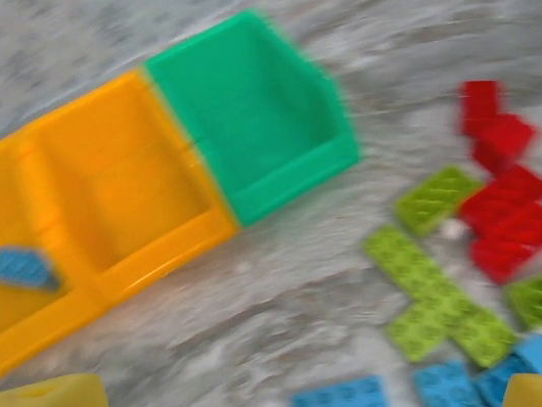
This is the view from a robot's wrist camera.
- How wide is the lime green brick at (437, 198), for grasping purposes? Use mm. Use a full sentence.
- The span of the lime green brick at (437, 198) from edge to edge is 34 mm.
